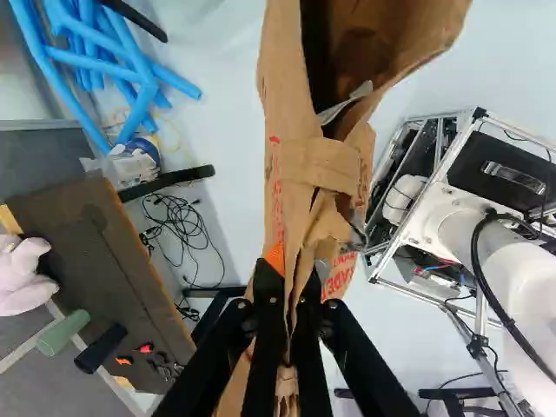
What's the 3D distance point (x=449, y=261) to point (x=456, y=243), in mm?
265mm

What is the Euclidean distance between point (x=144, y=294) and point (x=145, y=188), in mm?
466mm

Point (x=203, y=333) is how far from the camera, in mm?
1204mm

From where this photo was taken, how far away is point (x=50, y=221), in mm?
715mm

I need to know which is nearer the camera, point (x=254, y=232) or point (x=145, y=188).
point (x=145, y=188)

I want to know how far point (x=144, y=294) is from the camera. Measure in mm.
771mm

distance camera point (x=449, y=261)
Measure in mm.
685mm

